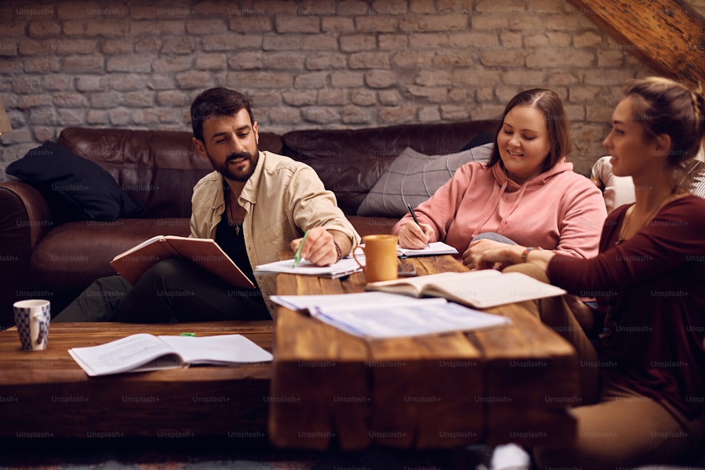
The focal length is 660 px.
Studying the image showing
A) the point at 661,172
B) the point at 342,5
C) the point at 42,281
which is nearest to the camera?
the point at 661,172

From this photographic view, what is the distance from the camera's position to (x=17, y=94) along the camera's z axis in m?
4.31

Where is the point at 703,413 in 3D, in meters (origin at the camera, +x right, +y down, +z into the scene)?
(0.71, 0.36, 1.32)

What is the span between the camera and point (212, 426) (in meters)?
1.62

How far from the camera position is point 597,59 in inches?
167

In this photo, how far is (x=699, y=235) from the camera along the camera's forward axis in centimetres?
131

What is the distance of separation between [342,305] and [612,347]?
2.05 feet

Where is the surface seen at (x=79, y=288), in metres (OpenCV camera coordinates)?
(-1.30, 0.26, 3.12)

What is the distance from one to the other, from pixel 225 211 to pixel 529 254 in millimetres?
1198

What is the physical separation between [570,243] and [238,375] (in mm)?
1042

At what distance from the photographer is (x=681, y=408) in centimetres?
129

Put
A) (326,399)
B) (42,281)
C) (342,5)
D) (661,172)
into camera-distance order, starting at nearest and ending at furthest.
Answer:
(326,399), (661,172), (42,281), (342,5)

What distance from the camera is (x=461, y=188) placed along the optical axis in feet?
7.61

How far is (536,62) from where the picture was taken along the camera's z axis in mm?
4254

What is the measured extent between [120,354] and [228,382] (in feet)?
0.99

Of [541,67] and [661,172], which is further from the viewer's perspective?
[541,67]

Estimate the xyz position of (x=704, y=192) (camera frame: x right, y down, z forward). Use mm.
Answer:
(1038, -125, 1933)

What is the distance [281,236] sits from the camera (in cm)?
224

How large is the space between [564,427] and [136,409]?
105cm

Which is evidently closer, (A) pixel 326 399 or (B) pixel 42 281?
(A) pixel 326 399

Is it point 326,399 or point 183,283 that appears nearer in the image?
point 326,399

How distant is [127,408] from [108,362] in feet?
0.40

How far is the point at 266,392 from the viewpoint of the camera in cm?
159
